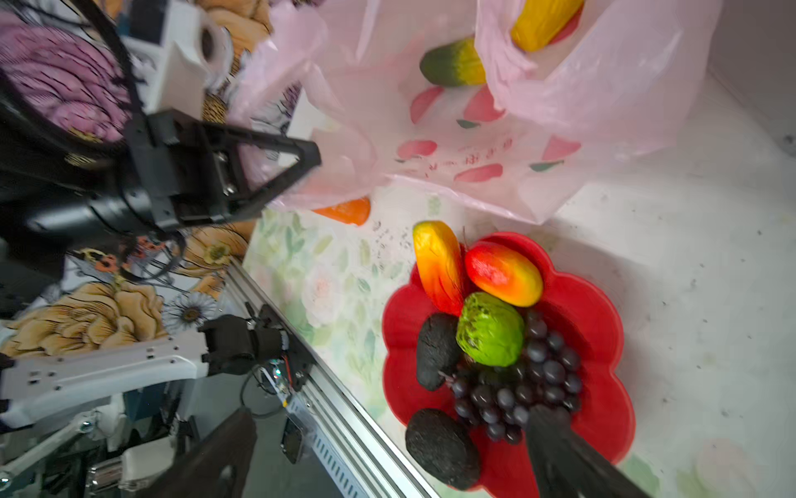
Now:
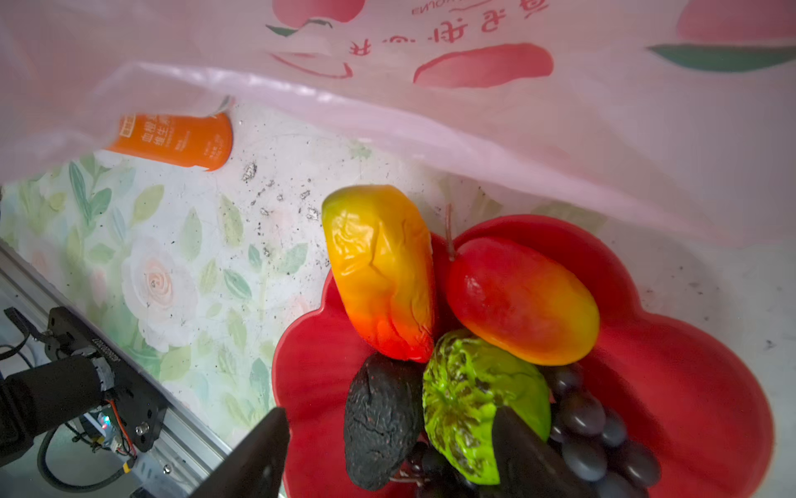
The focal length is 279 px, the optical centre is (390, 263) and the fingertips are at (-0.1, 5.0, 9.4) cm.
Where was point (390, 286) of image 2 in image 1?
[439, 260]
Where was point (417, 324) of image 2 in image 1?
[453, 284]
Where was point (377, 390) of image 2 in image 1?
[434, 324]
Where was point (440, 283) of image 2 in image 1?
[465, 266]
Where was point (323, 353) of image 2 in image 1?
[407, 313]
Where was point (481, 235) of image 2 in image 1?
[481, 240]
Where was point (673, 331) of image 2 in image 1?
[569, 280]
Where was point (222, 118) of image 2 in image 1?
[366, 199]
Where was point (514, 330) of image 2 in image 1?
[495, 280]
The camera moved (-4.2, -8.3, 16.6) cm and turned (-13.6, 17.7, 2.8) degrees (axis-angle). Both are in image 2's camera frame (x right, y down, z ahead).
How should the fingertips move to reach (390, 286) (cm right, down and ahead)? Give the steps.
In image 1: (439, 260)
Lens distortion: small
Without the rotation = (439, 260) rotated by (13.6, -17.7, -2.8) degrees = (350, 192)
Shift in y = 192 - 286 = -94 px
Pixels from centre = 192 - 263 = -71 px
Depth = (focal length · move down - pixels from centre · move ahead) / shift = (279 · (-8.3) - (-71) · 16.6) / (-94) = (-2315.7 - (-1178.6)) / (-94) = -1137.1 / (-94) = 12.1 cm
Right of the camera = (x - centre x) · depth / focal length = (390 - 390) · 12.1 / 279 = 0.0 cm
Down from the camera = (y - centre y) · depth / focal length = (286 - 263) · 12.1 / 279 = 1.0 cm
Offset = (right, down, depth) - fingertips = (0.0, 1.0, 12.1) - (-0.1, 5.0, 9.4) = (0.1, -4.0, 2.7) cm
Is that point where the fingertips would close? no
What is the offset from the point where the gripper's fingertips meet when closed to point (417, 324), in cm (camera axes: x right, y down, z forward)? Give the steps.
In image 1: (453, 284)
Lens distortion: small
Without the rotation = (453, 284) rotated by (13.6, -17.7, -2.8) degrees = (365, 216)
Shift in y = 216 - 324 = -108 px
Pixels from centre = 216 - 263 = -47 px
Depth = (focal length · move down - pixels from centre · move ahead) / shift = (279 · (-8.3) - (-47) · 16.6) / (-108) = (-2315.7 - (-780.2)) / (-108) = -1535.5 / (-108) = 14.2 cm
Right of the camera ≈ 1.4 cm
Down from the camera ≈ 2.9 cm
Offset = (right, down, depth) - fingertips = (1.4, 2.9, 14.2) - (-0.1, 5.0, 9.4) = (1.5, -2.1, 4.8) cm
Is that point where the fingertips would close? no
